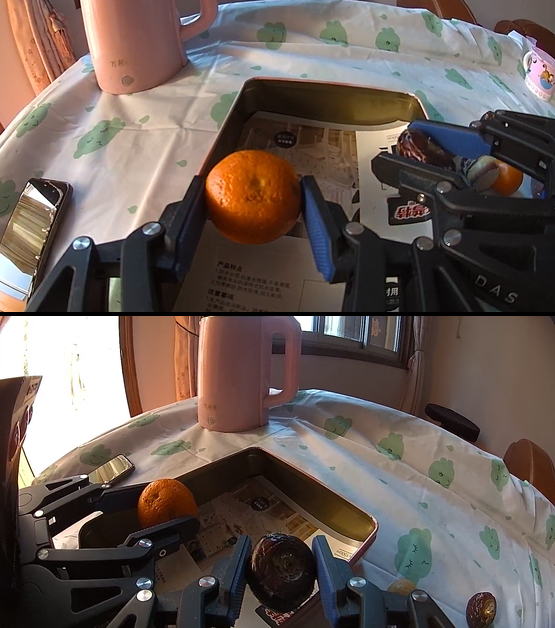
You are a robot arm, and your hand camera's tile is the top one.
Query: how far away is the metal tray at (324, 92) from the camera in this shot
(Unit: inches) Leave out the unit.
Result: 7.8
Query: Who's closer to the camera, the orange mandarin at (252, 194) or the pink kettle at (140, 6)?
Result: orange mandarin
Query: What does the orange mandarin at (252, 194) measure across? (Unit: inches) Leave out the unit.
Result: 1.6
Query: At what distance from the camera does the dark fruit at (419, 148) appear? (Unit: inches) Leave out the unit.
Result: 4.1
